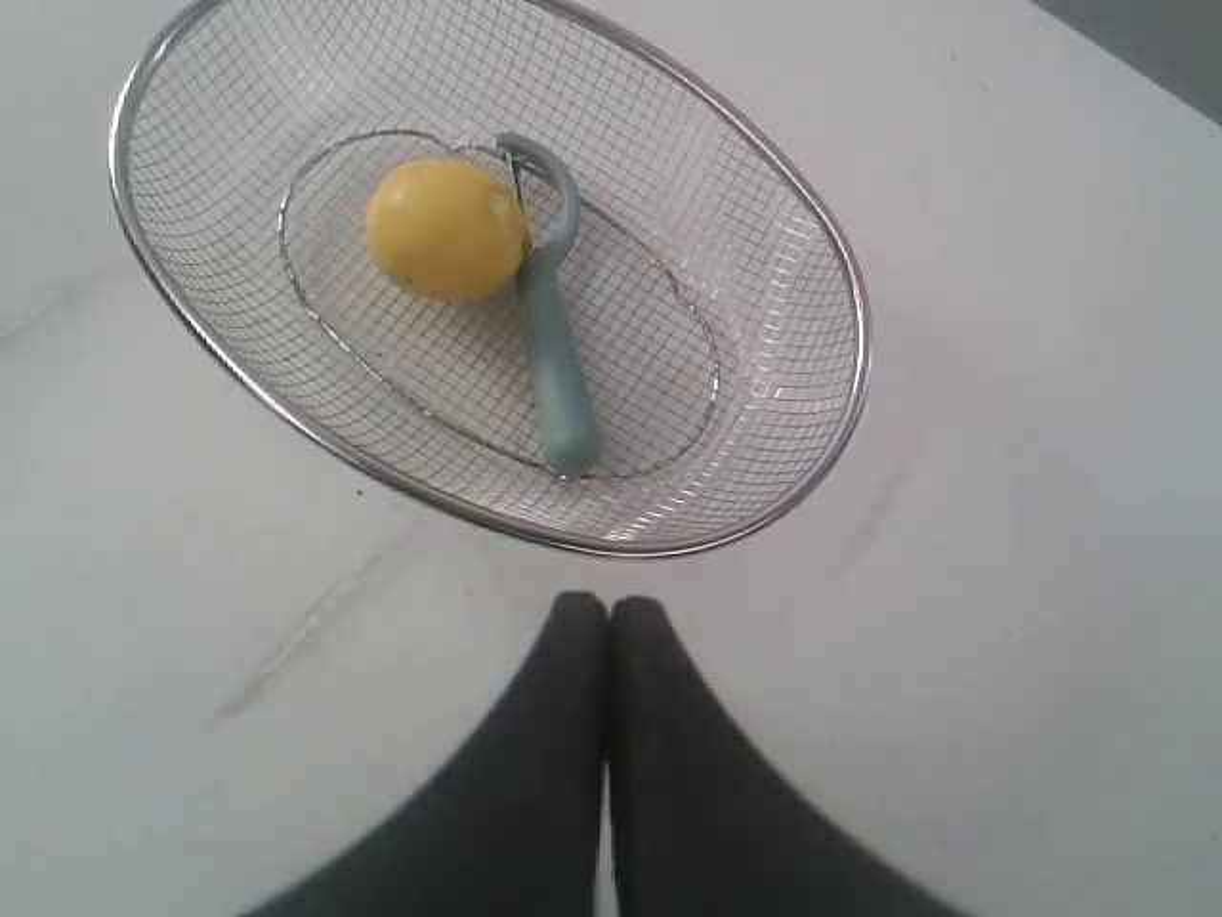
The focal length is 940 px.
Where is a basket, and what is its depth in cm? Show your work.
Pixel: (841, 287)
Endpoints: (146, 55), (842, 447)
Span in the image = √((842 − 146)² + (447 − 55)²) = 799 px
Actual span ≈ 31.9 cm
Depth = focal length × actual span ÷ span in the image = 940 × 31.9 ÷ 799 = 37.5 cm
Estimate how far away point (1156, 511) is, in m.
0.423
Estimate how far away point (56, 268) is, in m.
0.407
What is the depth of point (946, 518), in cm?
41.1
